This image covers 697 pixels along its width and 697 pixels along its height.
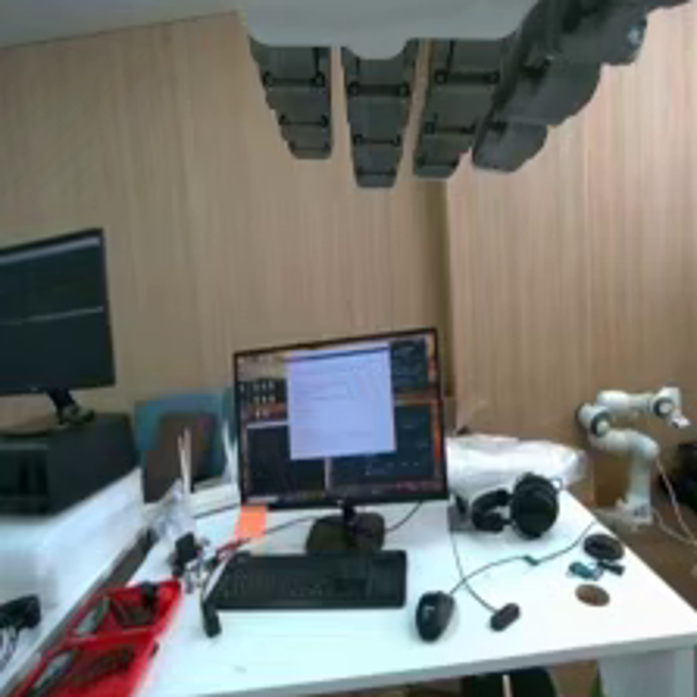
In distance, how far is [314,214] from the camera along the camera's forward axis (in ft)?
8.864

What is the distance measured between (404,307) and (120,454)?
5.989ft

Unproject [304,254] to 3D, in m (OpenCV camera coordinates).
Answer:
(-0.276, -0.447, 2.716)

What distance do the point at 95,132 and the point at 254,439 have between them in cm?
243.5

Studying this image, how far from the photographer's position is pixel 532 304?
8.291 ft

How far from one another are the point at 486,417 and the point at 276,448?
69.06 inches

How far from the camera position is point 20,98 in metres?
2.734

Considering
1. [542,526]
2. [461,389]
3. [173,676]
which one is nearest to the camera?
[173,676]

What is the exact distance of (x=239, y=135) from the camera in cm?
269.5

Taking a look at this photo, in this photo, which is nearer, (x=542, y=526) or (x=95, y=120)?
(x=542, y=526)

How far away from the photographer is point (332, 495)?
1093 mm

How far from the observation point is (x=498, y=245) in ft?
8.215

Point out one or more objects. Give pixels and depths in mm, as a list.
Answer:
- monitor (342,414): 1097 mm

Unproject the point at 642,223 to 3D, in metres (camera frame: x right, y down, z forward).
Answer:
(1.775, -0.570, 2.552)

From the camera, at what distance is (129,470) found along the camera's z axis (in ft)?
4.259

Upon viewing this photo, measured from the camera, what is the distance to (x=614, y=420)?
255.8 cm

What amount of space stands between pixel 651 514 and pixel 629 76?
200.3 centimetres

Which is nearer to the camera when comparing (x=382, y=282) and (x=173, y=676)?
(x=173, y=676)
